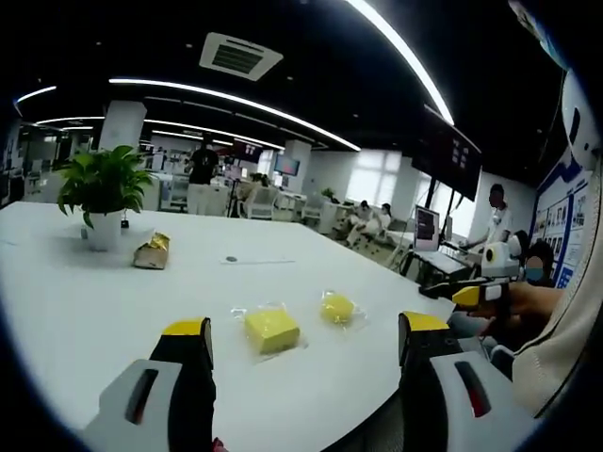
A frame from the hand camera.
Prompt: Which is at a greater distance from the camera, the surface at (347, 242) or the surface at (216, 157)?
Response: The surface at (347, 242).

Prompt: From where the camera is, is the surface at (245, 263) the more distant one compared to the surface at (387, 196)?
Response: No.

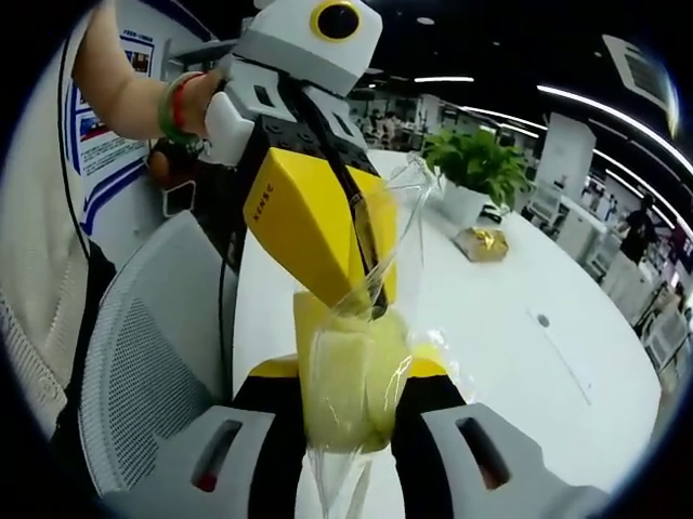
Prompt: Which is at a greater distance from the camera, the surface at (509, 274) or the surface at (537, 324)?
Response: The surface at (509, 274).

Prompt: From where the camera is, is the surface at (538, 200) the more distant one compared to the surface at (353, 136)?
Response: Yes.

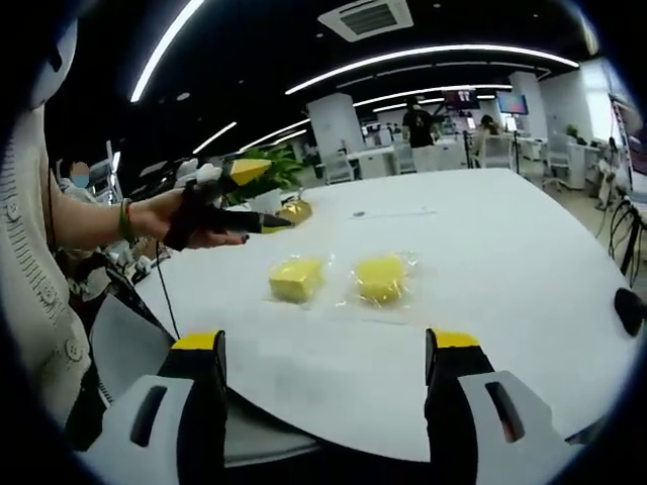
Prompt: Which is at a greater distance from the camera, the surface at (338, 162) or the surface at (227, 335)?
Response: The surface at (338, 162).

Prompt: From where the camera is, is the surface at (265, 351) the more distant one compared to the surface at (373, 69)?
Response: No.

